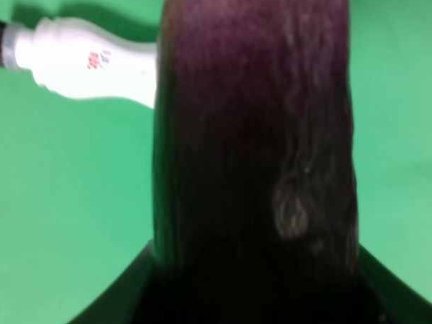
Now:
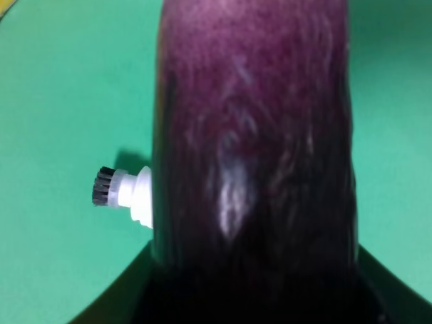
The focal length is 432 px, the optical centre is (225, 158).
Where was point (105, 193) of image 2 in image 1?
[0, 50]
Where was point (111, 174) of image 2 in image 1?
[3, 26]
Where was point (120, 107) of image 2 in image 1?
out of view
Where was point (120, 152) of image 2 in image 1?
[17, 4]
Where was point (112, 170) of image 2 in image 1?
[6, 23]
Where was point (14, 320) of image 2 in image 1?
out of view
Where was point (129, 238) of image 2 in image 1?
[38, 109]
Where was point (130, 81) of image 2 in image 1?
out of view
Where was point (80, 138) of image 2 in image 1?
out of view
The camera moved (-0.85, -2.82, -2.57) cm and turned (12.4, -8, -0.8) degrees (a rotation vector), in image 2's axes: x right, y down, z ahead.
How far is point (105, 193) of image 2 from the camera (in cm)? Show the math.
Same point in image 1: (0, 50)
Lens distortion: small
With the camera's turn undone = (0, 50) rotated by (-12.4, 8, 0.8) degrees = (78, 147)
Shift in y = 147 - 193 = -46 px
Pixels from centre = 147 - 158 = -11 px
Depth = (focal length * move down - pixels from centre * move ahead) / shift = (432 * (-2.82) - (-11) * (-2.57)) / (-46) = (-1218.24 - 28.27) / (-46) = -1246.51 / (-46) = 27.1 cm
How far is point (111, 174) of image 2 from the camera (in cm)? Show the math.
Same point in image 1: (3, 26)
Lens distortion: small
With the camera's turn undone = (3, 26) rotated by (-12.4, 8, 0.8) degrees = (83, 126)
Shift in y = 126 - 174 = -48 px
Pixels from centre = 126 - 158 = -32 px
Depth = (focal length * move down - pixels from centre * move ahead) / shift = (432 * (-2.82) - (-32) * (-2.57)) / (-48) = (-1218.24 - 82.24) / (-48) = -1300.48 / (-48) = 27.1 cm
